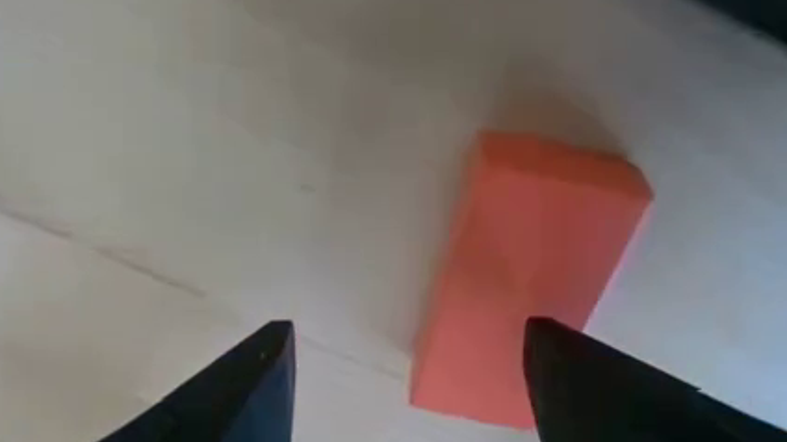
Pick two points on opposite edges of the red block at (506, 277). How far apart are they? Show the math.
Real size: about 2.8 cm
Edge pixels: (443, 259), (596, 304)
Apparent size = sqrt((596 - 443)^2 + (304 - 259)^2) = 159 px
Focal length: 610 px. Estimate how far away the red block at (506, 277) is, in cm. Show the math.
Distance from the camera = focal length * real size / apparent size = 610 * 2.8 / 159 = 10.7 cm
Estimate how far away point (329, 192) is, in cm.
11.7
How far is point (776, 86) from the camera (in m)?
0.092
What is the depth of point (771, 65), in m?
0.090
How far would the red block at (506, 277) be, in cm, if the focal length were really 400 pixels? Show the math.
Distance from the camera = focal length * real size / apparent size = 400 * 2.8 / 159 = 7.0 cm
